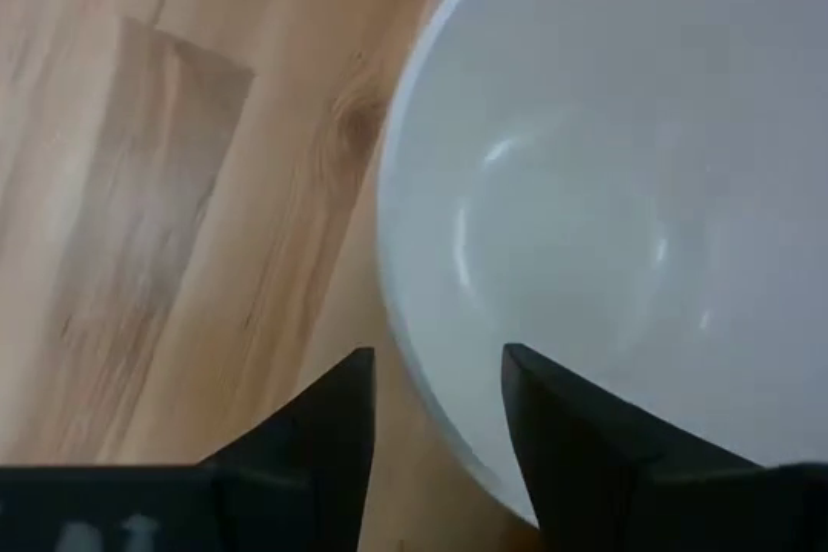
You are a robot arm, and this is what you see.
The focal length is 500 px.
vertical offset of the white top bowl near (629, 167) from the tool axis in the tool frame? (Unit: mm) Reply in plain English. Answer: The end-effector-frame vertical offset from the gripper line to the white top bowl comes out to 34mm up.
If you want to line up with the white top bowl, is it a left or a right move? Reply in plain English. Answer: Relative to my fingers, the white top bowl is on my right.
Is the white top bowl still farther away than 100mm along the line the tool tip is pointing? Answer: no
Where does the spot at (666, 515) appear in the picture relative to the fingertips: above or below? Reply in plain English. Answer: In the picture, the spot at (666, 515) is below the fingertips.
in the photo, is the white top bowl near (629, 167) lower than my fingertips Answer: No.
